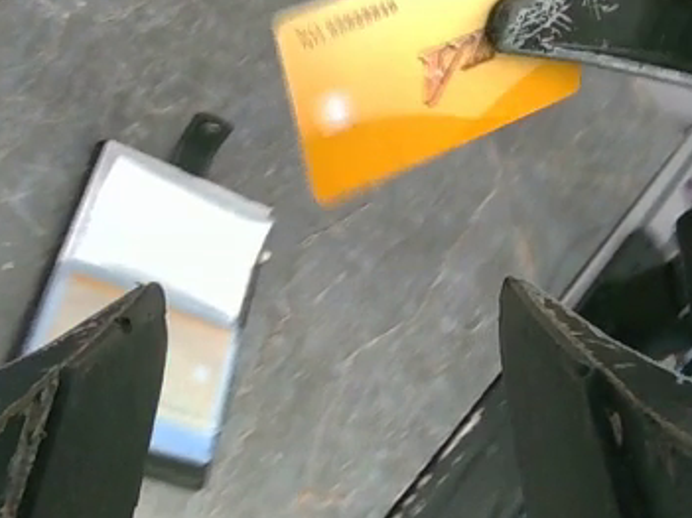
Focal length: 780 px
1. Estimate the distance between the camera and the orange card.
189 mm.
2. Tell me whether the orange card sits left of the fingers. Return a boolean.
False
